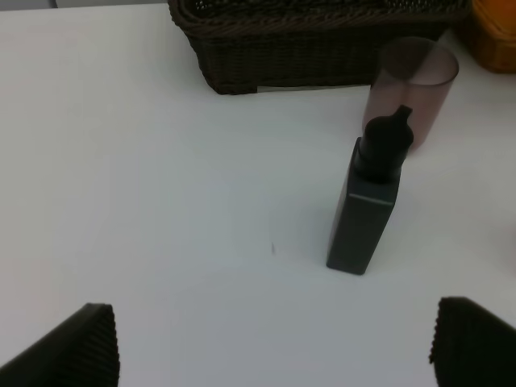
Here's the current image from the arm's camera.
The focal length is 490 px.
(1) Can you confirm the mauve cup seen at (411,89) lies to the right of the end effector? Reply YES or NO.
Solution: YES
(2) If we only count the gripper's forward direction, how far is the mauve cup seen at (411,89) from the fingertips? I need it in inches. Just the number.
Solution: 12.7
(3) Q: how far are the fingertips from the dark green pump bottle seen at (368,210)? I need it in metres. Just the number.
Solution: 0.221
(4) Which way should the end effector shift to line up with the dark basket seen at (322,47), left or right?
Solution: right
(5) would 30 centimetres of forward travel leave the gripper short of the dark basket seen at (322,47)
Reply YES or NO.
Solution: YES
